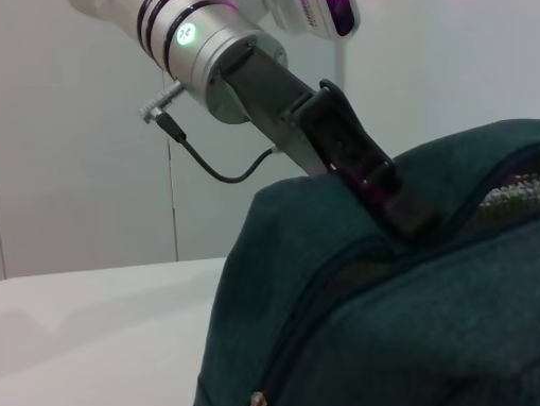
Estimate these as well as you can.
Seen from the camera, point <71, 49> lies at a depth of 51.5 in.
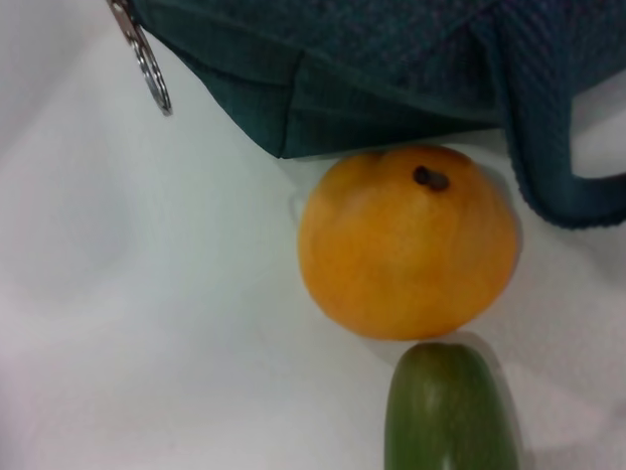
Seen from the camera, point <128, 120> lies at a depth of 9.9 in.
